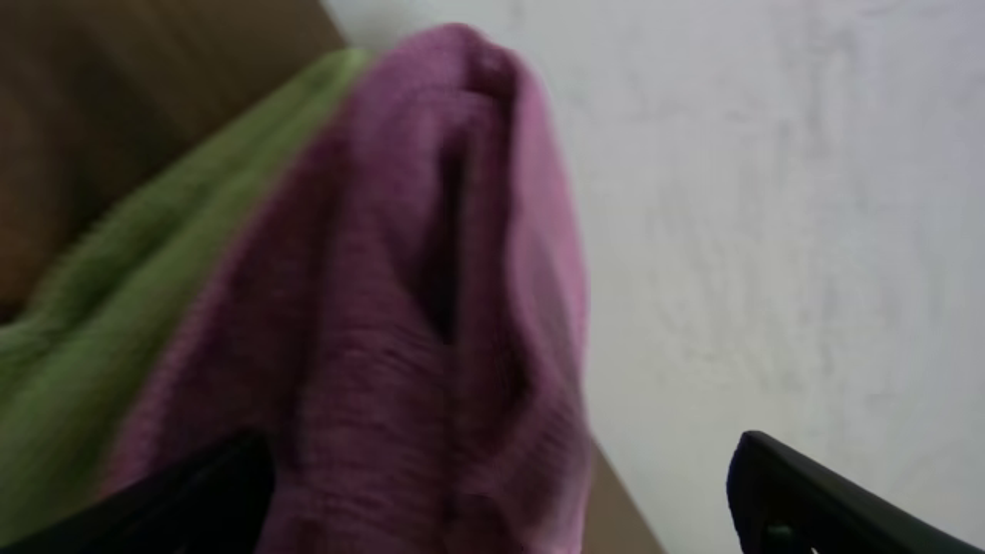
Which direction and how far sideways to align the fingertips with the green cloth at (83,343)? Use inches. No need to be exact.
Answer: 3 in left
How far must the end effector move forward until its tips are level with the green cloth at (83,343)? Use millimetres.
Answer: 10 mm
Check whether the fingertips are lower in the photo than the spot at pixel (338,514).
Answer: no
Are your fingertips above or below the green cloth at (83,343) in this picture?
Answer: below
